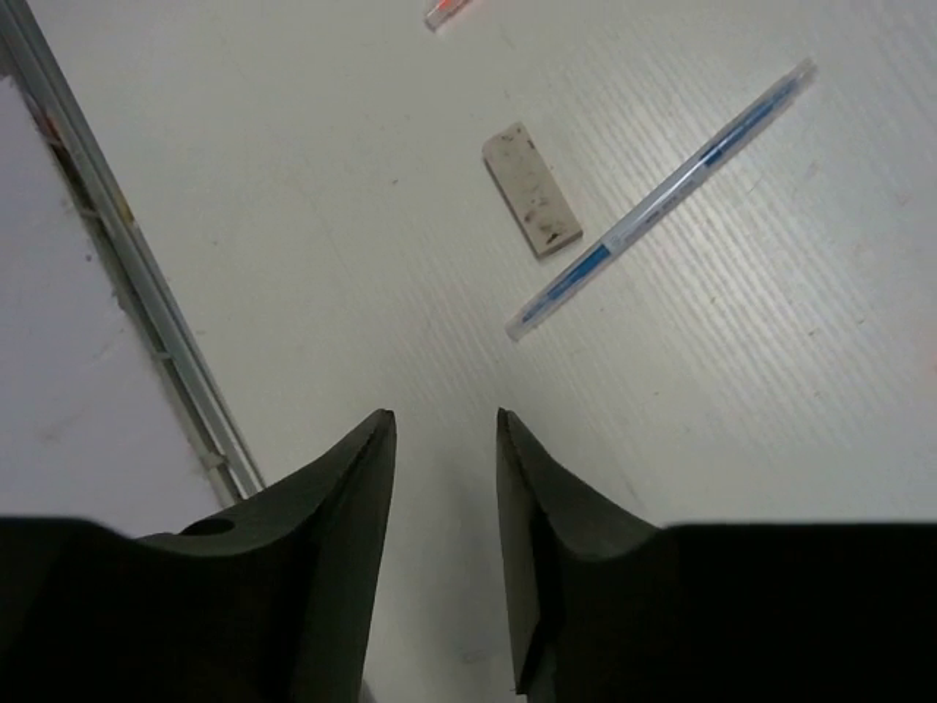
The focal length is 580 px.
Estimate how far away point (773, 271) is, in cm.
22.1
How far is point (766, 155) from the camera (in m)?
0.22
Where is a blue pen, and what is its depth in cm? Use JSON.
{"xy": [766, 109], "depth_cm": 22.1}
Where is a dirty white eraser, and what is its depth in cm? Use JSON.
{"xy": [519, 169], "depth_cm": 24.0}
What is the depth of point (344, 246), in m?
0.27
